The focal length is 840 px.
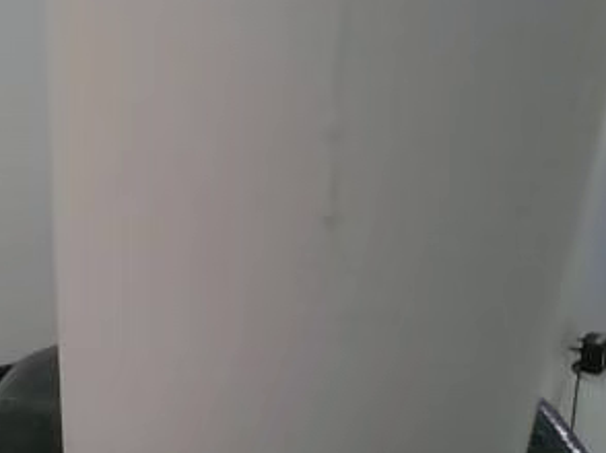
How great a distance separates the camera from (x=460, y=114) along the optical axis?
0.060 m

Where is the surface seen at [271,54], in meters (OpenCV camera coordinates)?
(-0.002, -0.011, 0.058)

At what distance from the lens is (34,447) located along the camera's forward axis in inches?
2.50

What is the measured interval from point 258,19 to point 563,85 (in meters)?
0.022

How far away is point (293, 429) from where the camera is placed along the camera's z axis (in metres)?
0.054

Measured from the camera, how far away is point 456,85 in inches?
2.35

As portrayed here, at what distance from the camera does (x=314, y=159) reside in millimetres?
59

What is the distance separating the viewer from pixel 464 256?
2.46 inches

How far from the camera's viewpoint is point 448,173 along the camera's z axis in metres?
0.061

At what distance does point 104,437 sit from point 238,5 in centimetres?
3.0

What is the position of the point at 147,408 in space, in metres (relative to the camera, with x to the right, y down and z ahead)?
(-0.010, 0.012, 0.053)

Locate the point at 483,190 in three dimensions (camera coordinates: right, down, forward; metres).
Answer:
(0.013, -0.002, 0.062)

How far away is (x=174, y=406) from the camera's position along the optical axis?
0.053 meters

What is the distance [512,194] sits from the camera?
0.064 meters
